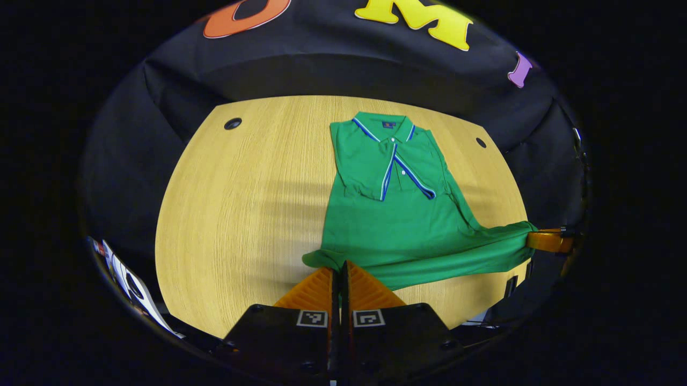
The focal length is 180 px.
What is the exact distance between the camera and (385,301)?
3.22 inches

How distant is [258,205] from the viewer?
0.237 meters

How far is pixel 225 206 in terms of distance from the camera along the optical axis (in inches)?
9.04

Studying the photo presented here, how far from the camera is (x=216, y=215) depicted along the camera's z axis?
22.1 cm

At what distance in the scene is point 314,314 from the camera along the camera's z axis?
60 millimetres
